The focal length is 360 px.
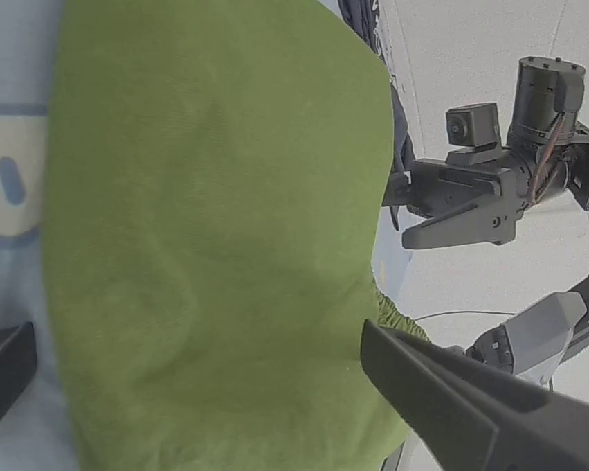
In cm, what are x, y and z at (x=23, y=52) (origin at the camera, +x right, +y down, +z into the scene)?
(-6.9, -4.6, 6.7)

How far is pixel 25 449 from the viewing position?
72mm

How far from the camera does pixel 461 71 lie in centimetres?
76.3

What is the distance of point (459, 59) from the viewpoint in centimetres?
75.6

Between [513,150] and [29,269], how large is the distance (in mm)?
338

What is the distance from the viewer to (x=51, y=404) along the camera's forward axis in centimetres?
8.0

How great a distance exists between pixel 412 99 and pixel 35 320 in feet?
2.919

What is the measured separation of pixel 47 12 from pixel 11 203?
0.185 ft

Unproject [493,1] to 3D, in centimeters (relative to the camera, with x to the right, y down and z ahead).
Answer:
(48.6, -49.1, 68.7)

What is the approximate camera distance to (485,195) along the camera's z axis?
232 millimetres

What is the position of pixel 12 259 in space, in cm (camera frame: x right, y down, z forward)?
(-6.6, 0.9, 7.0)

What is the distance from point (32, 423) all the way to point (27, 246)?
4.8cm

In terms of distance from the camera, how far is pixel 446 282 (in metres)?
0.886

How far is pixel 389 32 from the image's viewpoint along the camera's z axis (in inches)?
31.27

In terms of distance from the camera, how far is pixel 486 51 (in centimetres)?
72.8

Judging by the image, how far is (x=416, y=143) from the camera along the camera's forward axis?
84.6 centimetres

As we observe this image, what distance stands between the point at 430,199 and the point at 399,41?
666 mm
